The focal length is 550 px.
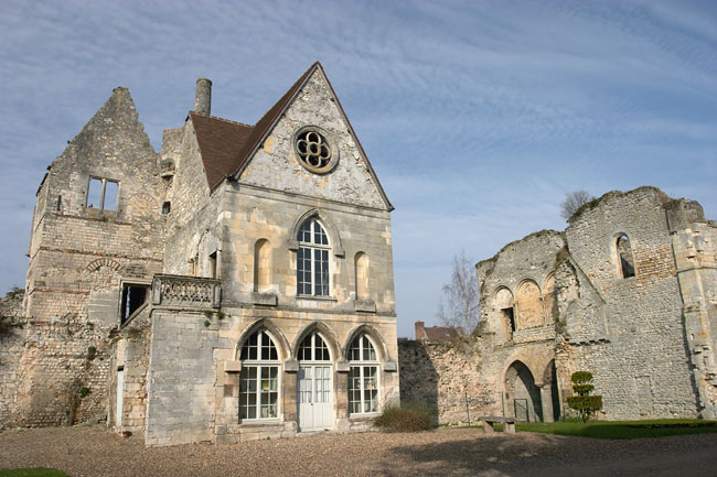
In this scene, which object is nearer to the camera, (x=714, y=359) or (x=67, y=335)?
(x=714, y=359)

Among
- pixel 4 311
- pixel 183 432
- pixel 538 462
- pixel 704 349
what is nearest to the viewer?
pixel 538 462

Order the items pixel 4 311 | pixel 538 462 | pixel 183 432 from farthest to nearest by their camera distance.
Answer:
pixel 4 311, pixel 183 432, pixel 538 462

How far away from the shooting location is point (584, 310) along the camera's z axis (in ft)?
61.1

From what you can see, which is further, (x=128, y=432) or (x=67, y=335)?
(x=67, y=335)

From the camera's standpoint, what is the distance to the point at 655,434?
12.2 m

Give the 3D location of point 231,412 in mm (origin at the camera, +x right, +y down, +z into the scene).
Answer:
(-3020, 4132, 13117)

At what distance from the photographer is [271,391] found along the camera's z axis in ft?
46.0

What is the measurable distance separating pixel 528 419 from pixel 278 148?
14167 mm

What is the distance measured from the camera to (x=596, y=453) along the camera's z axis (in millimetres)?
10141

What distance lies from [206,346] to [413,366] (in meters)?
8.43

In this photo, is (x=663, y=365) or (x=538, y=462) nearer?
(x=538, y=462)

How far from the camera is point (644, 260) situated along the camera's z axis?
16750mm

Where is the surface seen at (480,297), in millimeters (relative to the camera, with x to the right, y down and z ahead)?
(5198, 2540, 23594)

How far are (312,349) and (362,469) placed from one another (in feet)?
20.3

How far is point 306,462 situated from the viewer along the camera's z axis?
991 centimetres

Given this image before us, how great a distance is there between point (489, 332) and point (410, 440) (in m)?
10.4

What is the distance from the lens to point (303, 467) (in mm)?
9344

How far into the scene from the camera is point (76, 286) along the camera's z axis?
1889cm

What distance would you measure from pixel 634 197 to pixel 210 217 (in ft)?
42.4

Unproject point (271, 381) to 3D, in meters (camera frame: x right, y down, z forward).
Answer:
(-2.20, 3.65, 14.08)

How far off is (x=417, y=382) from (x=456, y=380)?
6.63ft

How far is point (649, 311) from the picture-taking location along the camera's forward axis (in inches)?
650
